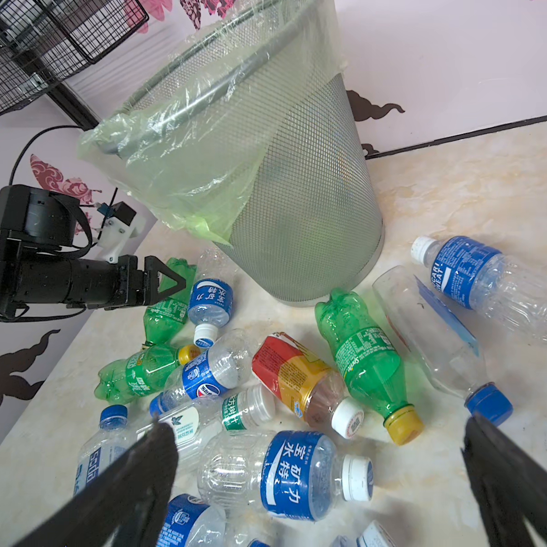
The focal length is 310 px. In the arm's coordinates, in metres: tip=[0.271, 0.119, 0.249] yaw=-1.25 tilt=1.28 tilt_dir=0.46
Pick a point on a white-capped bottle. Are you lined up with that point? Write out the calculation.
White-capped bottle: pixel (287, 470)
Spot straight below the gripper: (436, 524)
Error right in the image ≈ -0.104 m
Error up in the image ≈ 0.032 m
Image right, in the arm's axes = (cos(yaw), sin(yaw)) = (cos(-1.25), sin(-1.25)) = (0.315, -0.949)
Image up, in the arm's axes = (-sin(yaw), cos(yaw)) = (0.949, 0.315)
Move = error right × image right + error up × image up = -0.104 × (0.315, -0.949) + 0.032 × (0.949, 0.315) = (-0.002, 0.109) m
Goal = tip + move = (0.271, 0.119) + (-0.002, 0.109) = (0.269, 0.228) m
Length of the move = √((-0.002)² + 0.109²) = 0.109 m
Lined up (within 0.02 m)? 0.109 ≥ 0.02, so no
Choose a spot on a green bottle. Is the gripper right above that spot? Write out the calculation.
Green bottle: pixel (366, 358)
Spot straight below the gripper: (436, 524)
Error right in the image ≈ -0.025 m
Error up in the image ≈ 0.112 m
Image right, in the arm's axes = (cos(yaw), sin(yaw)) = (cos(-1.25), sin(-1.25)) = (0.315, -0.949)
Image up, in the arm's axes = (-sin(yaw), cos(yaw)) = (0.949, 0.315)
Move = error right × image right + error up × image up = -0.025 × (0.315, -0.949) + 0.112 × (0.949, 0.315) = (0.098, 0.059) m
Goal = tip + move = (0.271, 0.119) + (0.098, 0.059) = (0.369, 0.178) m
Length of the move = √(0.098² + 0.059²) = 0.114 m
Lined up (within 0.02 m)? 0.114 ≥ 0.02, so no
